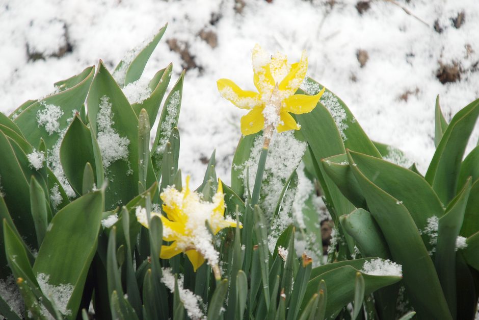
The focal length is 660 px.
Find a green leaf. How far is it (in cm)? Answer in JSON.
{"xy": [119, 126], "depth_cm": 50.3}
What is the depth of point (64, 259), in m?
0.439
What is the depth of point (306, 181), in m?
0.655
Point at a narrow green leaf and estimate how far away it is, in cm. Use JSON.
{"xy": [449, 245], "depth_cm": 47.5}
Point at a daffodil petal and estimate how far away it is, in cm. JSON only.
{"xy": [262, 71], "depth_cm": 44.1}
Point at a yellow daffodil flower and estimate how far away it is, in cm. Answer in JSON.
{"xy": [271, 93], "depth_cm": 44.0}
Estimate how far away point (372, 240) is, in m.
0.490
